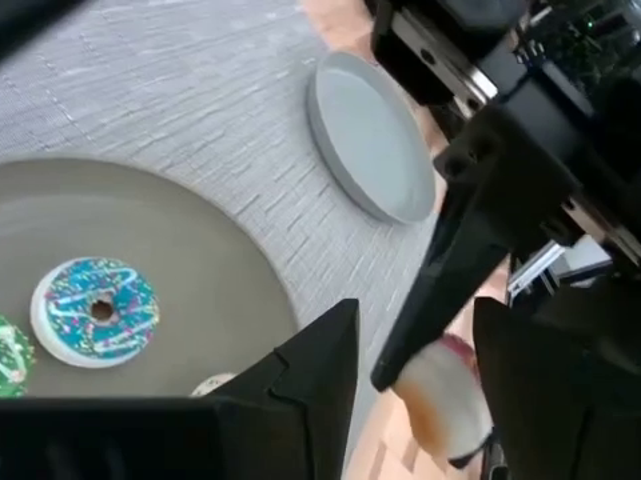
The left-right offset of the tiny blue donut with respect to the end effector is 13.5 centimetres left.
